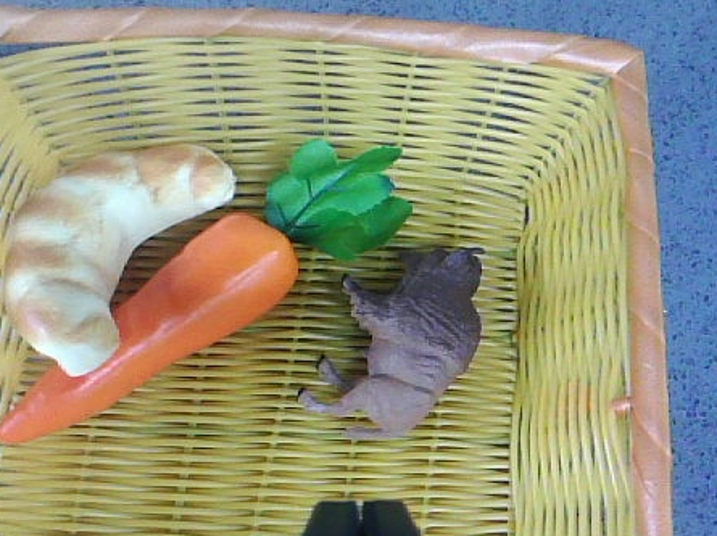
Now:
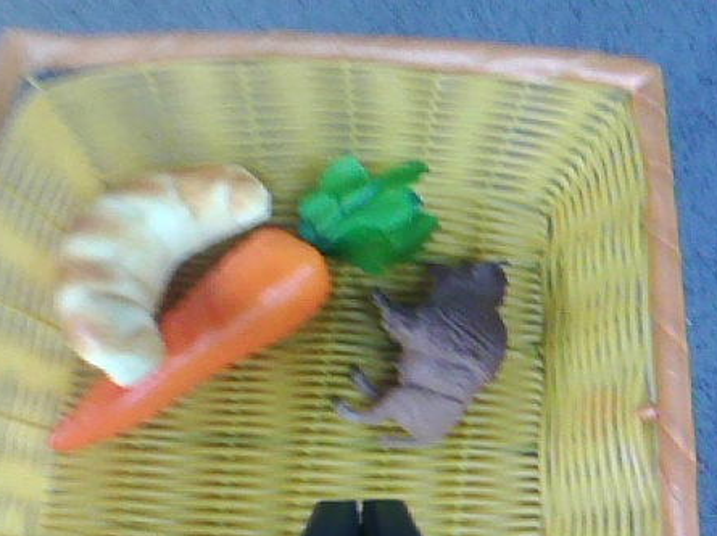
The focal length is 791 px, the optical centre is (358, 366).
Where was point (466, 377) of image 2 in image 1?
[437, 367]
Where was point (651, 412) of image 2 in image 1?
[626, 405]
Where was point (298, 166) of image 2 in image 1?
[267, 148]
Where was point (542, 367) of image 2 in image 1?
[515, 357]
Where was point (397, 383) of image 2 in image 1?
[365, 373]
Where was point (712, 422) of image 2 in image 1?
[687, 413]
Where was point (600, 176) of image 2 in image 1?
[578, 162]
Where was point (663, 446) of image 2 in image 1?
[637, 440]
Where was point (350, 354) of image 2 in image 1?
[317, 343]
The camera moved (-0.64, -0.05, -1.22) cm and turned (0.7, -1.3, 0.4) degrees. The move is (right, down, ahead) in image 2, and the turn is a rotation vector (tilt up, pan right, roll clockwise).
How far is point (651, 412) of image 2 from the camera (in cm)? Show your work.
Same point in image 1: (626, 405)
Lens distortion: small
Without the rotation = (626, 405) rotated by (-0.7, 1.3, -0.4) degrees = (647, 413)
Shift in x = 647 - 651 = -4 px, too small to triangulate
Depth ~ 29.7 cm
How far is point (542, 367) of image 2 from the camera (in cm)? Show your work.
Same point in image 1: (515, 357)
Lens distortion: small
Without the rotation = (515, 357) rotated by (-0.7, 1.3, -0.4) degrees = (534, 365)
Shift in x = 534 - 542 = -8 px, too small to triangulate
Depth ~ 35.8 cm
